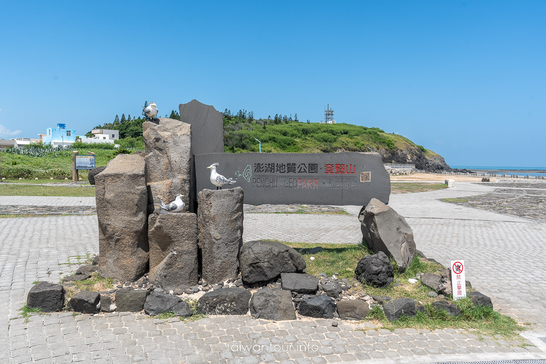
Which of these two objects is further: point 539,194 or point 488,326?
point 539,194

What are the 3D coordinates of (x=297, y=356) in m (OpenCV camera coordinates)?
(0.29, 2.03, 4.16)

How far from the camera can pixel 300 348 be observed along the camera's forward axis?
170 inches

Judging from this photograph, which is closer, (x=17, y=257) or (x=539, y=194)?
(x=17, y=257)

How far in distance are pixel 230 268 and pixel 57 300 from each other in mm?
2552

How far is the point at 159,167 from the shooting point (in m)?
6.18

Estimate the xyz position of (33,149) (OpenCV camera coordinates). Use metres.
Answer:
(-28.82, -3.91, 42.97)

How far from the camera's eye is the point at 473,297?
5402 mm

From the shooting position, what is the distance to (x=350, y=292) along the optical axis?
229 inches

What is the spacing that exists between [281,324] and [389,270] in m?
2.20

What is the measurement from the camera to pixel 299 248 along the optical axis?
8406 millimetres

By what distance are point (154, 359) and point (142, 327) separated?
32.8 inches

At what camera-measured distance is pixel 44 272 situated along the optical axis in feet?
22.5

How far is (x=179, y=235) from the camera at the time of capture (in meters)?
5.73

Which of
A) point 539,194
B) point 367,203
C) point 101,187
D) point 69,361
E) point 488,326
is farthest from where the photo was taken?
point 539,194

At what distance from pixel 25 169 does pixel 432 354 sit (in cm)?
3203

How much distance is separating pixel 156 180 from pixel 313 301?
3.31m

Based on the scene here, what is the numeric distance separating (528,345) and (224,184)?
204 inches

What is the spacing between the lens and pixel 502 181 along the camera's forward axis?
39.9m

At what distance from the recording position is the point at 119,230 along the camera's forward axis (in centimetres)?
587

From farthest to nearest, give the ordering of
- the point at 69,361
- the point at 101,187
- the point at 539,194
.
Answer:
the point at 539,194 > the point at 101,187 > the point at 69,361

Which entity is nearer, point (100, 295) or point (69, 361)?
point (69, 361)

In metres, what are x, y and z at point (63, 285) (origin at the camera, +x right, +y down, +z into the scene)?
(-3.54, 1.74, 6.03)
